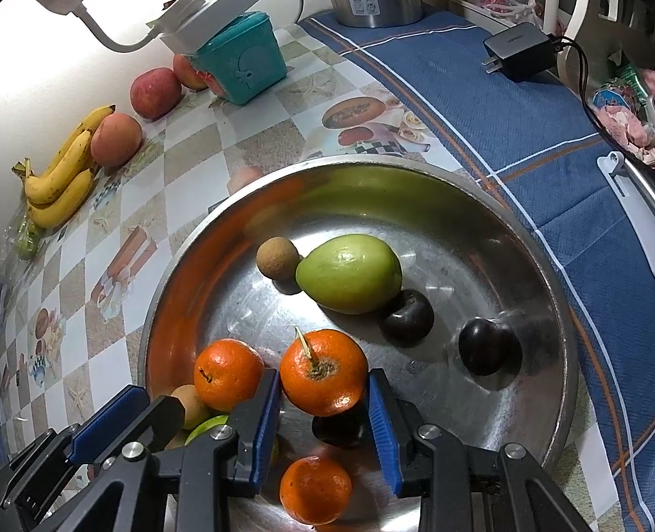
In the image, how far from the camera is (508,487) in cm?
4.7

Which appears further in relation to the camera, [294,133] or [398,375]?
[294,133]

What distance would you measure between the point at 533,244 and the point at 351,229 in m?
0.104

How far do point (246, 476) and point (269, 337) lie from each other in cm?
11.1

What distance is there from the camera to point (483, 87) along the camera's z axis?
21.2cm

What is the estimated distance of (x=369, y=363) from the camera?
0.492 ft

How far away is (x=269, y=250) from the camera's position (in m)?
0.166

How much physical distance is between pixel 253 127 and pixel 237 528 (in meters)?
0.307

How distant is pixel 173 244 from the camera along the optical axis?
21.6 centimetres

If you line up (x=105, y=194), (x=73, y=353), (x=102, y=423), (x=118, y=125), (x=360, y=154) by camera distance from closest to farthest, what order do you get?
(x=102, y=423), (x=360, y=154), (x=73, y=353), (x=118, y=125), (x=105, y=194)

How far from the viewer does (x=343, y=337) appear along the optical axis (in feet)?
0.385

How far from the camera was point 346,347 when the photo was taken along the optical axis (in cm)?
11.3

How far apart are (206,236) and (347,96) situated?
0.573ft

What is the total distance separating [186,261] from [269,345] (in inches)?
2.92

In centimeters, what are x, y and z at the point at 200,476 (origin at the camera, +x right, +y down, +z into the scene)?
(-3.2, 5.1, 5.4)

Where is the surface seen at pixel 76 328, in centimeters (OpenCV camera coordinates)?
(-26.5, 5.6, 22.2)

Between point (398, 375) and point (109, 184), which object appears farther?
point (109, 184)

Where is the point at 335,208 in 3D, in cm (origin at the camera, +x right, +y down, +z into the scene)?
(0.5, -3.5, 17.8)

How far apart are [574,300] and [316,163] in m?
0.177

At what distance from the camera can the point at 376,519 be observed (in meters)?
0.112

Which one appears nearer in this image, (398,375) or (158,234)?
(398,375)

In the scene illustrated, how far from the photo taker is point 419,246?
0.539ft

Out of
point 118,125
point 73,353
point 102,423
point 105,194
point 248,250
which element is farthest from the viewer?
point 105,194
